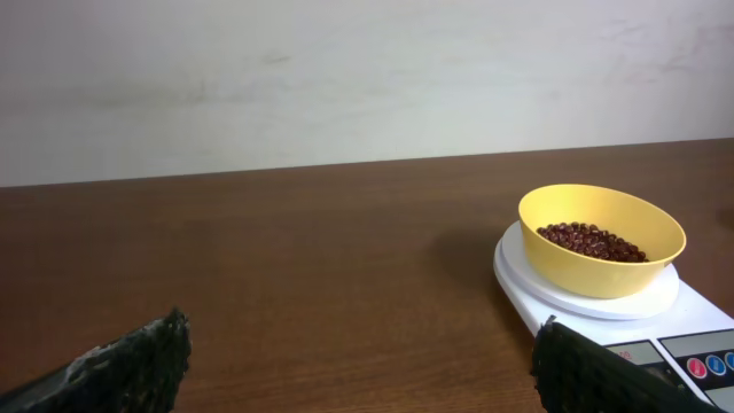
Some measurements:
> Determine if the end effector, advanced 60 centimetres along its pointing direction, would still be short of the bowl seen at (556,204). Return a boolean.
False
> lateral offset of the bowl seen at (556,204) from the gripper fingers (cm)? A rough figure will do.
Should be 18 centimetres right.
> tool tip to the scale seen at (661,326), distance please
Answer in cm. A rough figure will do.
Around 30 centimetres to the scale seen at (661,326).
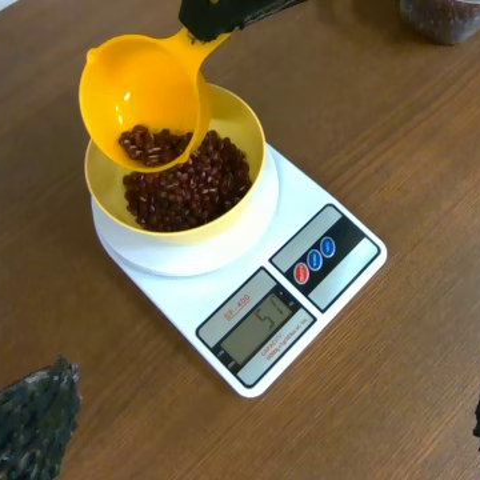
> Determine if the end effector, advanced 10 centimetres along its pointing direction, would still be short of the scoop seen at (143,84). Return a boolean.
True
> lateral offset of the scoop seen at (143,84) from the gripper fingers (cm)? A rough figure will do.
Should be 7 centimetres left.
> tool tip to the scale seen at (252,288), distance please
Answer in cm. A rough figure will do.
Around 22 centimetres to the scale seen at (252,288).
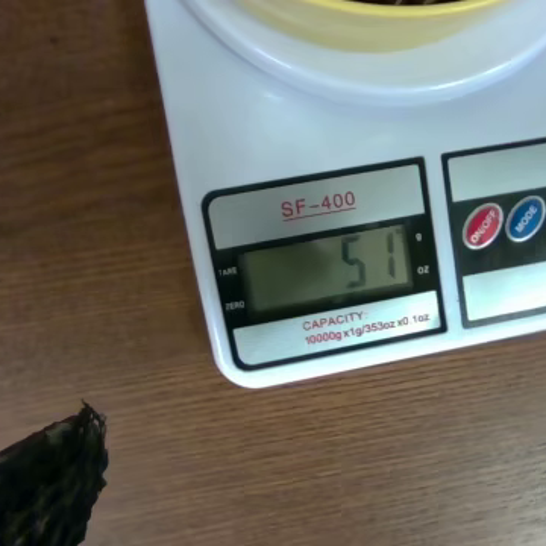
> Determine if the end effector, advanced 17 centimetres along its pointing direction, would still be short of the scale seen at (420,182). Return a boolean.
False
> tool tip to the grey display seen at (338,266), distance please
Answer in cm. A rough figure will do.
Around 7 centimetres to the grey display seen at (338,266).
